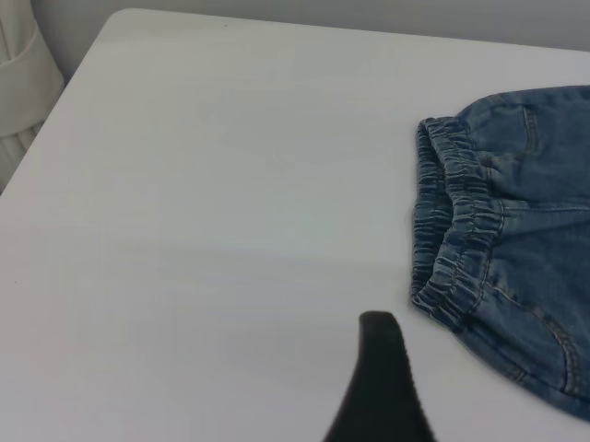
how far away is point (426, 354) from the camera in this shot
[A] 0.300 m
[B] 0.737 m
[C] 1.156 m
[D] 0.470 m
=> [D]
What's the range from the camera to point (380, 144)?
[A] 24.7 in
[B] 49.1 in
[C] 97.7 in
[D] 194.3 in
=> [A]
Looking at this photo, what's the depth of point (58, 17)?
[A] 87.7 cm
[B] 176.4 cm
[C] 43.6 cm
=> [A]
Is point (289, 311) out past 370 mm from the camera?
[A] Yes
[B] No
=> [A]
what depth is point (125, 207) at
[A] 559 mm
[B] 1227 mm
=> [A]
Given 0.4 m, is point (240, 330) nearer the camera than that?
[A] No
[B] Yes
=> [A]
